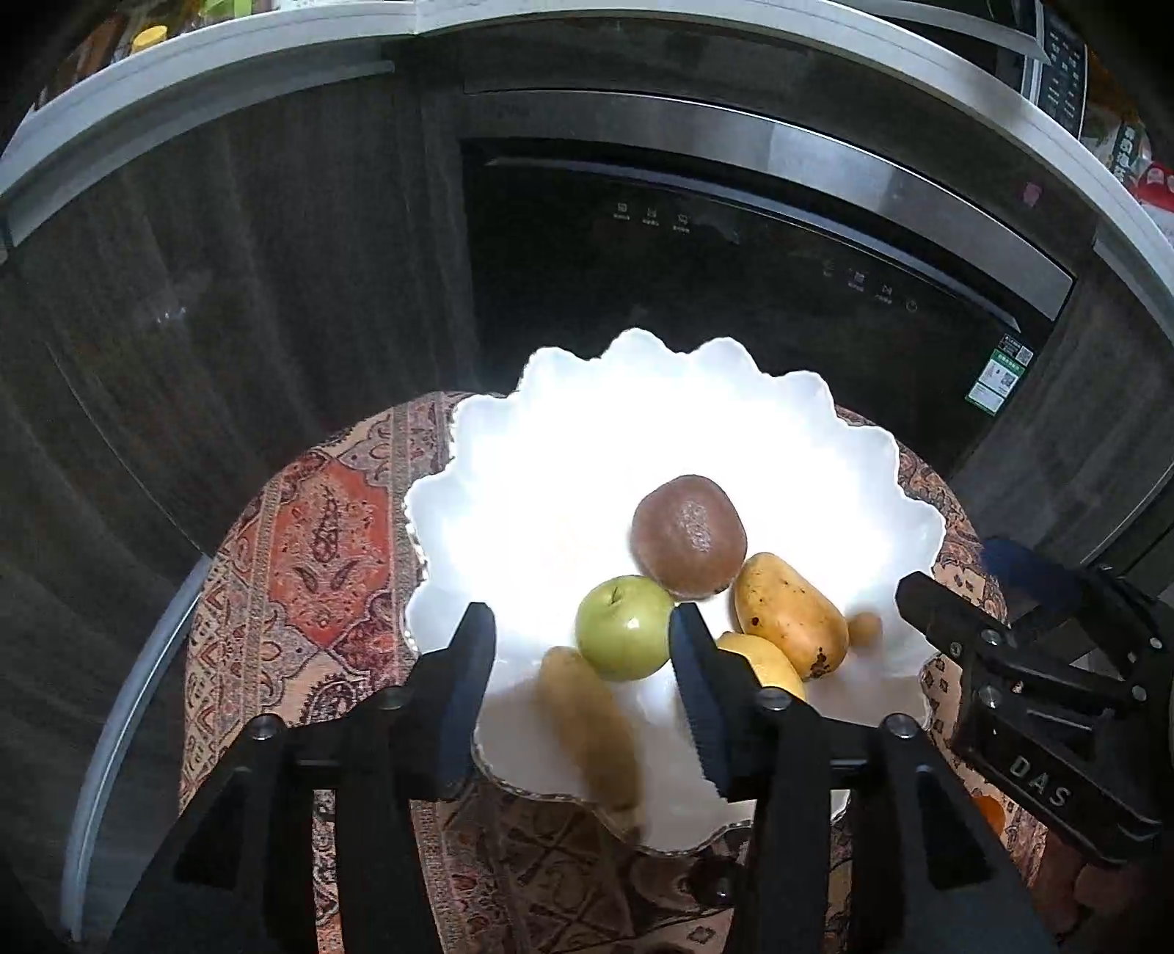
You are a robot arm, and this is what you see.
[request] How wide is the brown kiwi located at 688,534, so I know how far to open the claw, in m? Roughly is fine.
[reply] Somewhere near 0.06 m.
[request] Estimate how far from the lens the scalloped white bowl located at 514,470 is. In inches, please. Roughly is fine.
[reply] 10 in, roughly.
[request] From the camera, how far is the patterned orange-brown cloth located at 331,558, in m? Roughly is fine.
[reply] That's 0.25 m.
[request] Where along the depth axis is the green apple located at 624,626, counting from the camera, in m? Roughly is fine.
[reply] Around 0.19 m.
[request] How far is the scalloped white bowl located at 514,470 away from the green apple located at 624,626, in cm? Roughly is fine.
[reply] About 11 cm.
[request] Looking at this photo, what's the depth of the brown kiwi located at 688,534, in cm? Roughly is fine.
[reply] Depth: 21 cm.
